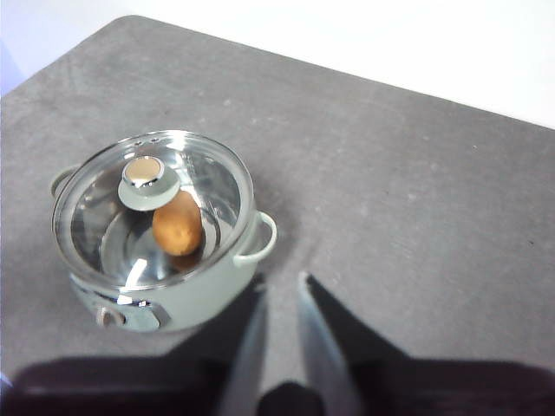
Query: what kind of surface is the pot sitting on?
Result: it's on a plain dark grey tabletop.
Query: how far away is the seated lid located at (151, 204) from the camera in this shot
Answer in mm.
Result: 439
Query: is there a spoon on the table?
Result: no, there isn't
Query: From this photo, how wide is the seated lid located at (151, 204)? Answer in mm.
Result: 236
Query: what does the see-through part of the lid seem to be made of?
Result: clear glass
